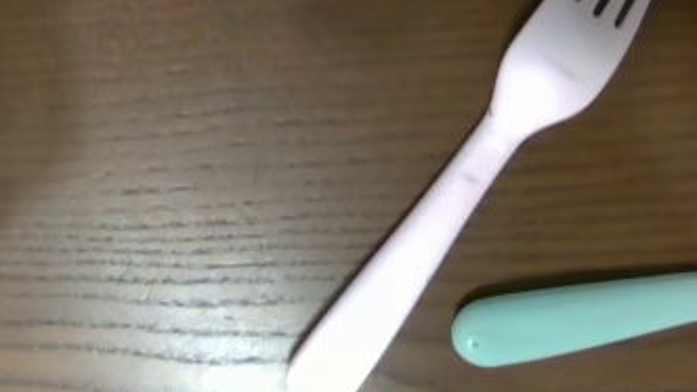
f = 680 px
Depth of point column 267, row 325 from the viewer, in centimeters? Approximately 20.8 cm.
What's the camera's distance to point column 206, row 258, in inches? That's 7.9 in.
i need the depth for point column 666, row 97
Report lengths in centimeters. Approximately 19.0 cm.
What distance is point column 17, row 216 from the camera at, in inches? Its depth is about 7.7 in.
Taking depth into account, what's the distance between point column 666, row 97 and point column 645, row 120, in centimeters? Close to 0.8 cm.
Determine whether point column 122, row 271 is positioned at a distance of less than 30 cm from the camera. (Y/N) Y
